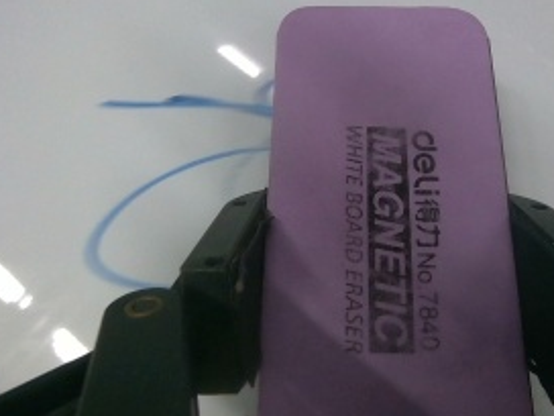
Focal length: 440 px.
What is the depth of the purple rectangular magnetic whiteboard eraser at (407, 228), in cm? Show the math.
Real size ~ 4.2 cm
Opposite edges: (271, 228), (508, 228)
Size in pixels = 508 - 271 = 237 px
Depth = focal length * real size / size in pixels = 440 * 4.2 / 237 = 7.8 cm
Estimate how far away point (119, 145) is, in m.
0.13
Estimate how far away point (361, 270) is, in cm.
7.7
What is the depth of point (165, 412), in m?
0.05
